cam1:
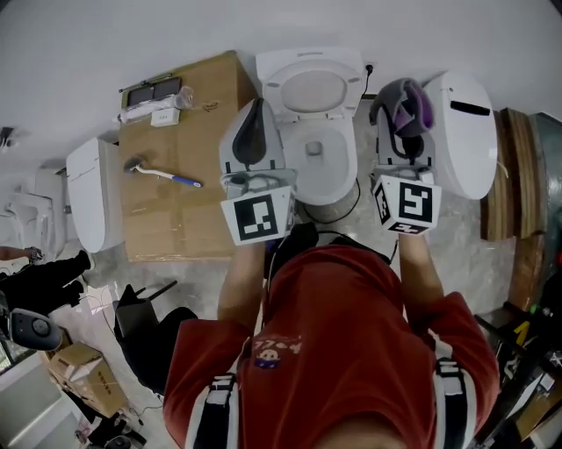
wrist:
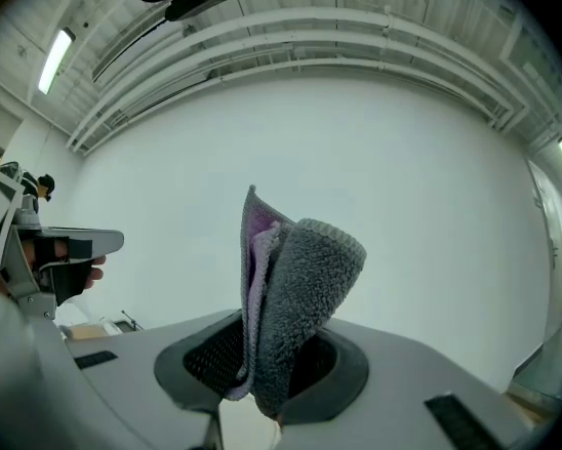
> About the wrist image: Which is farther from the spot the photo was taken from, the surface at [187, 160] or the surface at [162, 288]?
the surface at [187, 160]
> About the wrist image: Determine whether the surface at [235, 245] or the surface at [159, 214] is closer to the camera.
the surface at [235, 245]
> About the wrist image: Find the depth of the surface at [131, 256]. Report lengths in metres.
0.695m
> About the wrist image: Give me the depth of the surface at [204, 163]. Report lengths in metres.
0.824m
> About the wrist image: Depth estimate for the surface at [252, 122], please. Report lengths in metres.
0.881m
